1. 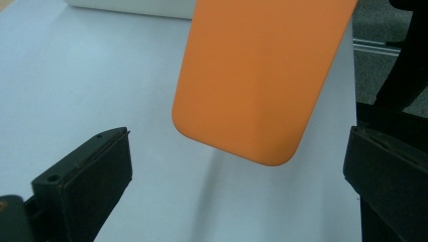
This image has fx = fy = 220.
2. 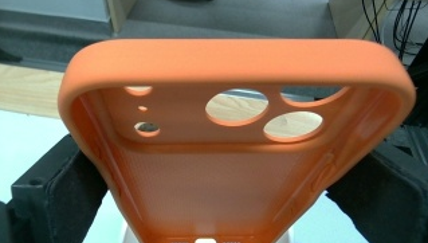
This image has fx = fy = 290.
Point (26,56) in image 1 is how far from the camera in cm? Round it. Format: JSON {"estimate_cm": 28}
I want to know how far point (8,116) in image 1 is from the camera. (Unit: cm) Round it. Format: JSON {"estimate_cm": 23}
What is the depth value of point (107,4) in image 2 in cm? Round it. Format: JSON {"estimate_cm": 135}
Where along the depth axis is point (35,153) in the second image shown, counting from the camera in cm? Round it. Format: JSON {"estimate_cm": 29}
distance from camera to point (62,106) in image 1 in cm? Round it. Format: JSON {"estimate_cm": 24}
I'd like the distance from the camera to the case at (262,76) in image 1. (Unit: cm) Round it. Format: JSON {"estimate_cm": 11}
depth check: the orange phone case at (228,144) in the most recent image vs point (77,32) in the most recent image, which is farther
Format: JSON {"estimate": "point (77,32) in the most recent image"}
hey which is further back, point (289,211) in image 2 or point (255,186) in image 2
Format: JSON {"estimate": "point (289,211) in image 2"}
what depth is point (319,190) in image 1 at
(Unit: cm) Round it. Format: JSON {"estimate_cm": 18}
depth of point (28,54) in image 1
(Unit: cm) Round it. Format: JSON {"estimate_cm": 28}
